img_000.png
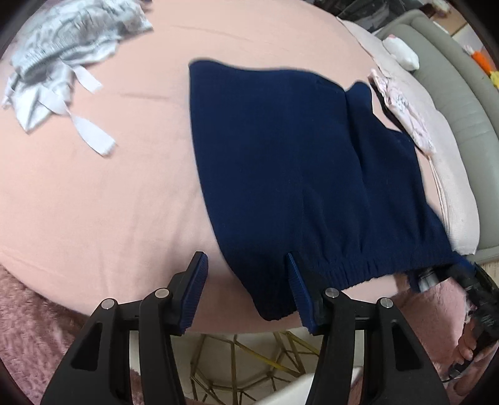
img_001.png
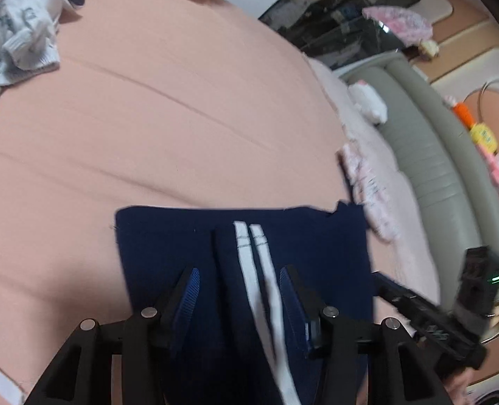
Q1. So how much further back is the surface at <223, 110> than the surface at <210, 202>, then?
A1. by 66 mm

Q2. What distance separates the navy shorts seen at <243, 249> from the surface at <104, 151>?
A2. 116 mm

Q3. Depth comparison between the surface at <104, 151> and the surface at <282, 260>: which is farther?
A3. Farther: the surface at <282, 260>

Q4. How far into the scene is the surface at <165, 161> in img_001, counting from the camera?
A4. Roughly 149 mm.

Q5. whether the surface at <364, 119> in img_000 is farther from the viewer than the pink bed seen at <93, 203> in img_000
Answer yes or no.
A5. Yes

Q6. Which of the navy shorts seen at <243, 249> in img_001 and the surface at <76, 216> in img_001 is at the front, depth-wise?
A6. The surface at <76, 216> in img_001 is in front.

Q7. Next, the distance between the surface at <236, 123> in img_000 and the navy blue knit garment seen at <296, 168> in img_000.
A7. Approximately 56 mm.

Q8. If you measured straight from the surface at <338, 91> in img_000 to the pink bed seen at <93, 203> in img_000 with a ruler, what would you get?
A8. I'd say 275 mm.

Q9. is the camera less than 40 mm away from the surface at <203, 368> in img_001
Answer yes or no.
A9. No

